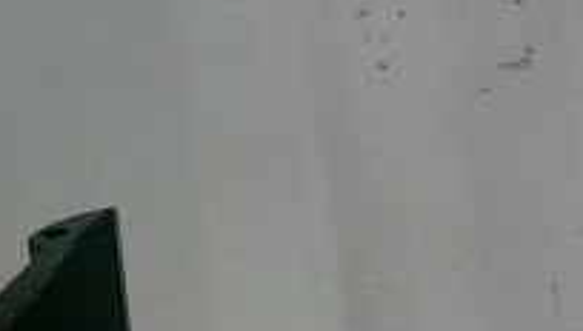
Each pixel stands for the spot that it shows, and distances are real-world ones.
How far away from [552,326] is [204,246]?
0.147 m

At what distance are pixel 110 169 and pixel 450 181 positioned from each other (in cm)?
13.7

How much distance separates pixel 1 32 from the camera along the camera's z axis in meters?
0.252

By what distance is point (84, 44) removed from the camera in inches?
9.91

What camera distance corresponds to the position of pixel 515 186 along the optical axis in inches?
9.82

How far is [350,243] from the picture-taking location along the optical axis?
0.251 meters

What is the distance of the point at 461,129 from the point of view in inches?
9.83

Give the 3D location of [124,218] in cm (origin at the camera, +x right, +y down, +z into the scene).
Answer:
(-6.8, 2.2, 25.2)

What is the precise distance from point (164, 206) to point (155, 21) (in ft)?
0.243

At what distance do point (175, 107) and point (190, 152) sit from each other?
1.9 cm

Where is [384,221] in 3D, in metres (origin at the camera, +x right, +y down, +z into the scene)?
(0.038, 0.023, 0.250)

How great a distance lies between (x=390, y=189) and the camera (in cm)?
25.0

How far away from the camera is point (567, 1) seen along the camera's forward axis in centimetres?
24.9

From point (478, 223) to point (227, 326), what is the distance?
4.36 inches

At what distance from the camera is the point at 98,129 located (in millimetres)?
252

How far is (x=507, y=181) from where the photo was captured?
250mm

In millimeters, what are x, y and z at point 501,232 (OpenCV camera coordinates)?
(85, 27, 250)

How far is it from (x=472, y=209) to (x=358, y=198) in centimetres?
4.7
